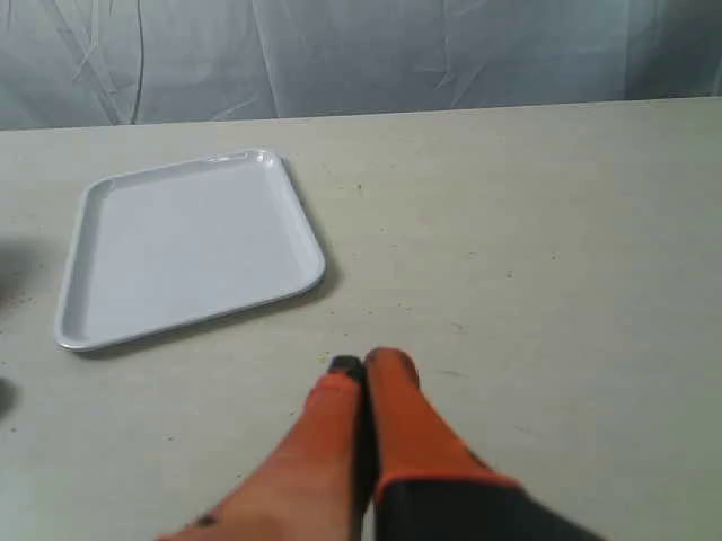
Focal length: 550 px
The range from the camera to the tray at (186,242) is 48 cm.
The tray is positioned to the gripper's left.
